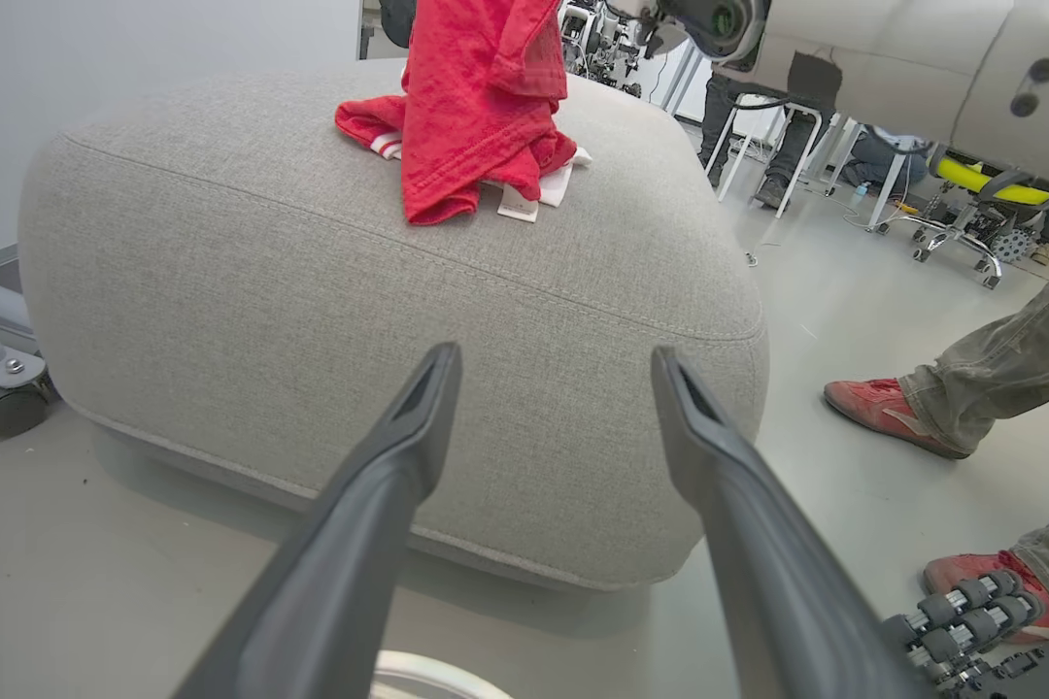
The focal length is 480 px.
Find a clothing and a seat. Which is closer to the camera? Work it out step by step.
Clothing: pixel (1022, 360), depth ≈ 71.2 cm
Seat: pixel (245, 297), depth ≈ 28.5 cm
Comparison: 28.5 < 71.2
Answer: seat
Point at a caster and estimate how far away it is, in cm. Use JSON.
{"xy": [20, 411], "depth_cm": 43.9}
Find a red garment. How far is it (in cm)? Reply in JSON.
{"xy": [483, 76], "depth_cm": 28.3}
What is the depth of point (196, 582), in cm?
39.4
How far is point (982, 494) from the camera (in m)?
0.79
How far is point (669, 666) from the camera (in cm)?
44.2
